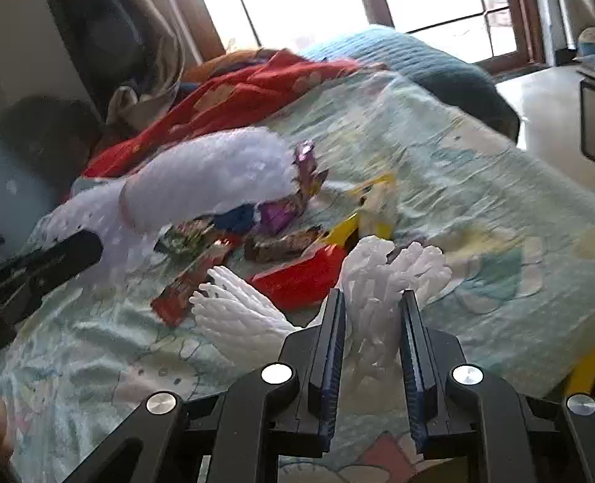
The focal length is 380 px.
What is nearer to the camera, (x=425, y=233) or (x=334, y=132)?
(x=425, y=233)

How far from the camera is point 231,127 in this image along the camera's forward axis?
62.2 centimetres

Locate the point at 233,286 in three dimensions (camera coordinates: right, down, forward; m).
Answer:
(-0.031, 0.021, 0.176)

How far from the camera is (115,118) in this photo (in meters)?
1.256

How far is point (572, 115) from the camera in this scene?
1228mm

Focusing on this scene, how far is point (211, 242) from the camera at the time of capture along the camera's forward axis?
406 millimetres

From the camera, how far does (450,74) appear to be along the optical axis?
0.766 m

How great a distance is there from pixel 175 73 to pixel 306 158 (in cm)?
118.1

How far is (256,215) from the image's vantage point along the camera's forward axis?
1.225 feet

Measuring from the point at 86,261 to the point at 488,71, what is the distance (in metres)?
2.163

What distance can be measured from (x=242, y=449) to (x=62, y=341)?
455 mm

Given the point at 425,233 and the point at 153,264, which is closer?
the point at 425,233

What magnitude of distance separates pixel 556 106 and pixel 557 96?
0.363 feet

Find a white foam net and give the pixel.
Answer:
(393, 267)

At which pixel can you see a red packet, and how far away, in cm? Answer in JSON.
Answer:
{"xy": [301, 277], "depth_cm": 25.3}

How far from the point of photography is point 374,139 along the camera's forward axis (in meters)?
0.420

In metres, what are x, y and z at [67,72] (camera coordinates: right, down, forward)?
(-1.191, -0.775, 1.478)

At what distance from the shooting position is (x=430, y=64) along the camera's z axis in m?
0.820

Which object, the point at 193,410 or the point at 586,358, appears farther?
the point at 586,358

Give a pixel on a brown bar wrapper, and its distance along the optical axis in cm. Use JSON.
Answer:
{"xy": [282, 244], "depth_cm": 32.3}
